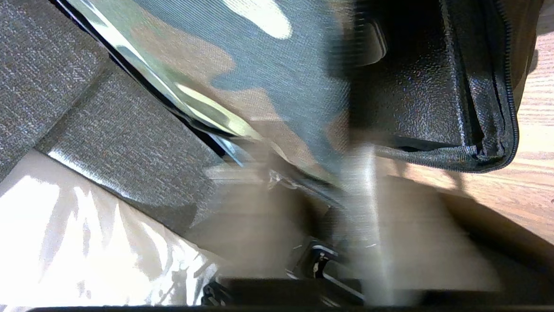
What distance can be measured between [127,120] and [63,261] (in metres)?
0.30

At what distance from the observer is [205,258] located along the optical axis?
2.594 ft

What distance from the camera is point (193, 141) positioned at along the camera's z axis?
2.425 feet

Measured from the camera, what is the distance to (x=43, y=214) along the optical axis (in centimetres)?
57.6

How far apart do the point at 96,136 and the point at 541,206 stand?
75.6cm

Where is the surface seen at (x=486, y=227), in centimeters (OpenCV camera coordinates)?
(37.0, 12.7, 52.3)

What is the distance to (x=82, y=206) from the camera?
2.012ft

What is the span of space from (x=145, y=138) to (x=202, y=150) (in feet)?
0.44

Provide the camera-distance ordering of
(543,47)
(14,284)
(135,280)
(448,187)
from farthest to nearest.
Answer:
(135,280) → (14,284) → (448,187) → (543,47)

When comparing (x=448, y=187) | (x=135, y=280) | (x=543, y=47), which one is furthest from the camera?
(x=135, y=280)

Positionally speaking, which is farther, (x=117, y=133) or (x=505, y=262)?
(x=117, y=133)

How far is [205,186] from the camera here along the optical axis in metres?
0.77

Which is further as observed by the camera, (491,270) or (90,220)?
(90,220)

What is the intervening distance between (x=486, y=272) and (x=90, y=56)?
781 millimetres

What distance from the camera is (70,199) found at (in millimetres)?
600

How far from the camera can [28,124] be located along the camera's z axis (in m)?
0.52

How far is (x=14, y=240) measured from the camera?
1.821 ft

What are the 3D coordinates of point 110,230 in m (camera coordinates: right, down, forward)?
(-0.347, 0.155, 0.649)

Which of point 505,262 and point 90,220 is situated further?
point 90,220

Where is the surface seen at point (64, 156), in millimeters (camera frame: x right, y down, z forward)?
(-396, 0, 582)

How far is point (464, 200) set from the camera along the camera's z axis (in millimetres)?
496

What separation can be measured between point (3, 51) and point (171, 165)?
1.127 feet

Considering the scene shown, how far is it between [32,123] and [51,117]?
0.03 meters
